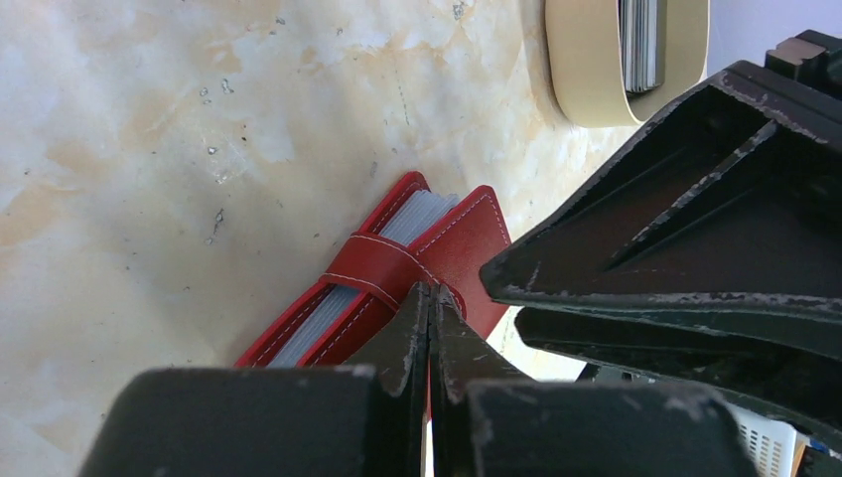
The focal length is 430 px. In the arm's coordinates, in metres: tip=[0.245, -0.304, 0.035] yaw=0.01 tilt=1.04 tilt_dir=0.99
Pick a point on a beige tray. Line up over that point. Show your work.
Beige tray: at (583, 30)
Going straight down, the gripper lands at: (427, 294)
Offset right in the image ≈ 0.114 m
Offset up in the image ≈ 0.122 m
Image right, in the arm's axes = (cos(yaw), sin(yaw)) = (cos(0.01), sin(0.01)) = (1.000, 0.010)
Image up, in the arm's axes = (-sin(yaw), cos(yaw)) = (-0.010, 1.000)
Move = offset right * image right + offset up * image up = 0.114 * (1.000, 0.010) + 0.122 * (-0.010, 1.000) = (0.113, 0.123) m
Goal = tip + move = (0.245, -0.304) + (0.113, 0.123) = (0.358, -0.181) m
Length of the move = sqrt(0.113^2 + 0.123^2) = 0.167 m
Lined up to begin with (within 0.02 m)? 0.167 >= 0.02, so no
